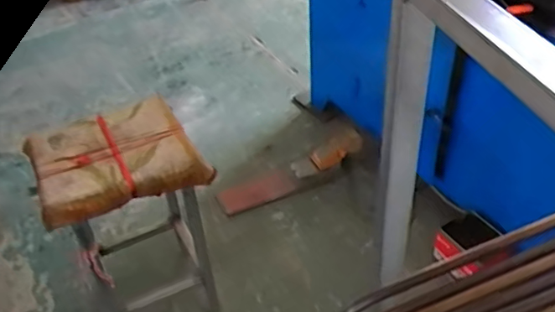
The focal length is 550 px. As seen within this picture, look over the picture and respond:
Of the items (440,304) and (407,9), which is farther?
(407,9)

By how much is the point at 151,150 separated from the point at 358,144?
905 mm

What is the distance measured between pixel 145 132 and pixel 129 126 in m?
0.047

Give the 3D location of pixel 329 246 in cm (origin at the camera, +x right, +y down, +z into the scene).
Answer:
(19.3, 33.2, 200.7)

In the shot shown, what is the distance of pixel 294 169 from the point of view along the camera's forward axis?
6.538 feet

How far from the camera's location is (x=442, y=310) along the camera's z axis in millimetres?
415

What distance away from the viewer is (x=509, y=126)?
1.486m

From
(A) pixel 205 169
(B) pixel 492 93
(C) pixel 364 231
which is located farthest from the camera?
(C) pixel 364 231

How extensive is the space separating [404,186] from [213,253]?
1.129 meters

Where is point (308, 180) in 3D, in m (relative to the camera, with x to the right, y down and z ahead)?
(0.113, 0.091, 2.012)

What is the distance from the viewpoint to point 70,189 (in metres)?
1.227

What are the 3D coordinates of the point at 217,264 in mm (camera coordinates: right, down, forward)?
(-215, 389, 1953)

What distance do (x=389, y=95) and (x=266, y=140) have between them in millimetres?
1291

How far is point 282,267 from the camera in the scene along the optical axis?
5.956ft

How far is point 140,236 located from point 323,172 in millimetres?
711

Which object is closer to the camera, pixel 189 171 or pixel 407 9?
pixel 407 9

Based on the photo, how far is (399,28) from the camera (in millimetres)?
776

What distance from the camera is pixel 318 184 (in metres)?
2.059

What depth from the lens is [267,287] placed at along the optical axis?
72.03 inches

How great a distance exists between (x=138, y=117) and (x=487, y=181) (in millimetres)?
1029

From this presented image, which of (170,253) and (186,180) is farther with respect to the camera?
(170,253)

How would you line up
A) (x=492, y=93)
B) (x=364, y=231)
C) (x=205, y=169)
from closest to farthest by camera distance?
1. (x=205, y=169)
2. (x=492, y=93)
3. (x=364, y=231)

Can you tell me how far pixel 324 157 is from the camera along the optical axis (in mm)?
2100
